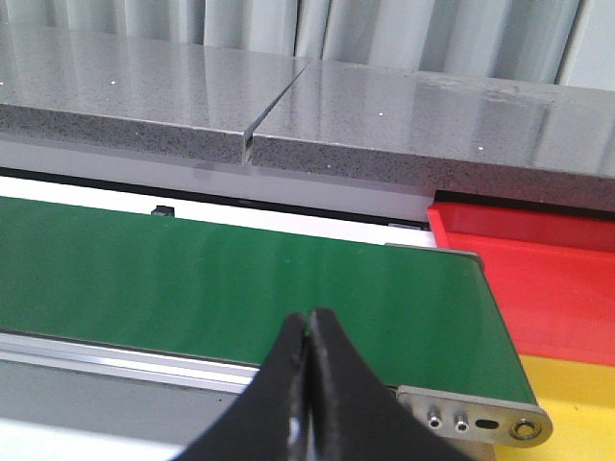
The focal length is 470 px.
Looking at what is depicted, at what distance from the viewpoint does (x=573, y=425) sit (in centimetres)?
32.3

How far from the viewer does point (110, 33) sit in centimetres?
119.5

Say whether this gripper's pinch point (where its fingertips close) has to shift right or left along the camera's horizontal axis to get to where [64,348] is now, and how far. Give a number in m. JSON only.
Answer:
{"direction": "left", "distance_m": 0.134}

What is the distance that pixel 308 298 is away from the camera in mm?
312

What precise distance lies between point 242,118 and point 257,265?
0.950ft

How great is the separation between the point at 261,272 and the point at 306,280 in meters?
0.032

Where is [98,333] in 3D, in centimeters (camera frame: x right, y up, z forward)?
(-11.6, -6.4, 26.8)

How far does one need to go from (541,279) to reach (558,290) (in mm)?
20

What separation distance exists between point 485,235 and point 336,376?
0.512 metres

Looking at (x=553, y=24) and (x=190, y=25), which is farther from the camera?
(x=190, y=25)

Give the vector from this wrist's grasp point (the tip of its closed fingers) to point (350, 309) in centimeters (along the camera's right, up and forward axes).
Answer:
(2.6, -2.6, 18.8)

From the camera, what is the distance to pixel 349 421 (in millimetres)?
69

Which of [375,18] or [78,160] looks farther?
[375,18]

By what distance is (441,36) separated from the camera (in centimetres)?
113.4

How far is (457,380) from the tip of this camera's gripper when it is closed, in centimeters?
17.1

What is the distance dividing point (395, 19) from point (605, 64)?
47.1 centimetres

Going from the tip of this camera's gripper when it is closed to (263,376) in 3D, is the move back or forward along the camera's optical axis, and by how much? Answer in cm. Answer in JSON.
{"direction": "back", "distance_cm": 3.3}

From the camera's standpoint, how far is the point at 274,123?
57.6 cm

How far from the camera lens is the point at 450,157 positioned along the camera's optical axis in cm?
51.4

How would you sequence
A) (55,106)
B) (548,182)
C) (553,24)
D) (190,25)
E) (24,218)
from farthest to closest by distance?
(190,25) > (553,24) > (55,106) > (548,182) > (24,218)

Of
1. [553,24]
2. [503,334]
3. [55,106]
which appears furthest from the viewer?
[553,24]

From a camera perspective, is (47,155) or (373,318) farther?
(47,155)

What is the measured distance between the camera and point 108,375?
265 millimetres

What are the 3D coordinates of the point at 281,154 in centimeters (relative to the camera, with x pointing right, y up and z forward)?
(-2.6, 7.4, 53.4)

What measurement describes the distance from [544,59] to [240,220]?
89.2cm

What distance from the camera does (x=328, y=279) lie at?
332 millimetres

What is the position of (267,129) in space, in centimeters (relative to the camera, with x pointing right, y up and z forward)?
(-4.3, 10.5, 55.3)
